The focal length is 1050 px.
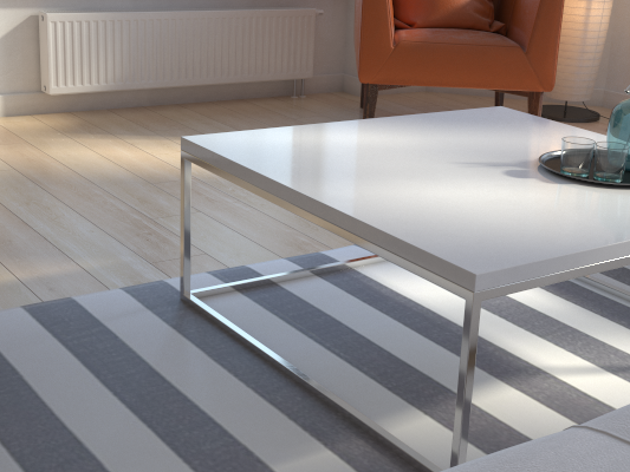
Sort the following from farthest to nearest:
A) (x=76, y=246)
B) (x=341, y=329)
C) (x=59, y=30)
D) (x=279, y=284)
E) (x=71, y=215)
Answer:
(x=59, y=30)
(x=71, y=215)
(x=76, y=246)
(x=279, y=284)
(x=341, y=329)

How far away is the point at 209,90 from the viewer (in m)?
5.25

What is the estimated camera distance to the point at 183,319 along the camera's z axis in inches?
104

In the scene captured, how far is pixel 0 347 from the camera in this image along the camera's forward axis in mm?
2439

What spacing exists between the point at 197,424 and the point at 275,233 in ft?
4.19

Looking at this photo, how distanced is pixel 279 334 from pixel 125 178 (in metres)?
1.50

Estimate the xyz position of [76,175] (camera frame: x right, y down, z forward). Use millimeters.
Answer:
(-865, -222, 3877)

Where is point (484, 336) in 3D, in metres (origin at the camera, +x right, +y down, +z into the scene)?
(0.42, 0.25, 2.59)

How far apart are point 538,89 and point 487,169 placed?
7.29 ft

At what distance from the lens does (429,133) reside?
9.13 ft

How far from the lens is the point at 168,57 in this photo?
4.97m

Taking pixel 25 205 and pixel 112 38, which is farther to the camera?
pixel 112 38

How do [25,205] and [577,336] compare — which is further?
[25,205]

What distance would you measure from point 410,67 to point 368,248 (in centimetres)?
259

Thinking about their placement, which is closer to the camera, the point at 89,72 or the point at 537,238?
the point at 537,238

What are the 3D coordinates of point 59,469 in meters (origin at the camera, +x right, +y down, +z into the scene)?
(-0.46, 0.43, 1.95)

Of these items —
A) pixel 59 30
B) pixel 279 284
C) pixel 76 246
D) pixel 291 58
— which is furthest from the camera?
pixel 291 58

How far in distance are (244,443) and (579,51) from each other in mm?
3633

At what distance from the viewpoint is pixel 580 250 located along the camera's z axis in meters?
1.91

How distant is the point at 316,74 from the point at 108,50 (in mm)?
1227

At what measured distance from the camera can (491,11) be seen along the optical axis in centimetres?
480

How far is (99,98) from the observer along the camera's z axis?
4.94 m

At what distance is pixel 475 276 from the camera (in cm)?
177
